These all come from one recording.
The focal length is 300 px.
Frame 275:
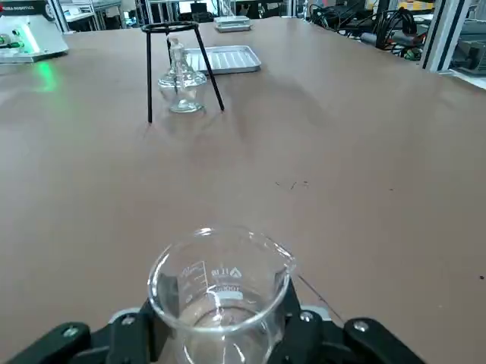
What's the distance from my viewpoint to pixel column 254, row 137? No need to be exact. ~39 cm.
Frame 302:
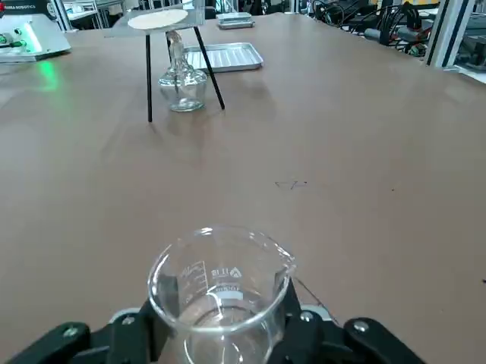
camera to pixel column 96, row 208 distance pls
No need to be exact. ~28 cm.
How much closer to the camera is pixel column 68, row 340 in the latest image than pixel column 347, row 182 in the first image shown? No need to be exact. 20 cm.
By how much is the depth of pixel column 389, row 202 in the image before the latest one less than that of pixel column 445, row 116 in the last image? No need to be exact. 14 cm.
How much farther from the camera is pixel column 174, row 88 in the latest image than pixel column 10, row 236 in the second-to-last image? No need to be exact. 20 cm.
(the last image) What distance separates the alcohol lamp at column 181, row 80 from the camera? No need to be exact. ~45 cm.
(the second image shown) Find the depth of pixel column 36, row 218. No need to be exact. ~27 cm.
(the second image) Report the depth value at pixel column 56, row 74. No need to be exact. ~73 cm.
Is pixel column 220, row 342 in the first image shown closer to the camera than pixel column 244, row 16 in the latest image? Yes.
